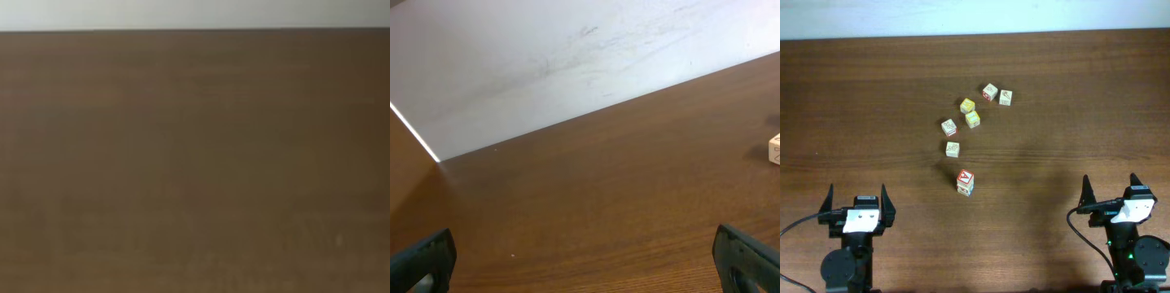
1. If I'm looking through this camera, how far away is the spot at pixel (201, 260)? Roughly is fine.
About 37 cm.
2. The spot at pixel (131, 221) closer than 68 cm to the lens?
yes
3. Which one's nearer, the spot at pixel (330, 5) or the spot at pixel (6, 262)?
the spot at pixel (6, 262)
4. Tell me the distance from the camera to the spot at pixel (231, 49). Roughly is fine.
It's about 61 cm away.
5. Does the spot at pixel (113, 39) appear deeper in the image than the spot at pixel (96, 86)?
yes
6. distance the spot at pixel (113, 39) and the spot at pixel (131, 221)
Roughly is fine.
Somewhere around 27 cm.
